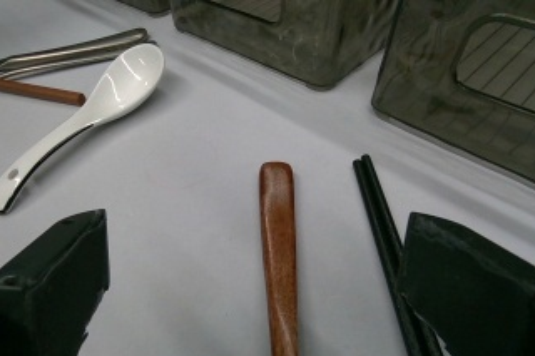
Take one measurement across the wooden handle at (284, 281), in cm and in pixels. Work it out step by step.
Physical span ~ 1.1 cm
Opposite edges: (267, 282), (297, 281)
Span in pixels = sqrt((297 - 267)**2 + (282 - 281)**2) = 30 px
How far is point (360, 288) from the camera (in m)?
0.14
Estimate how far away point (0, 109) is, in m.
0.24
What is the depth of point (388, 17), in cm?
22.1
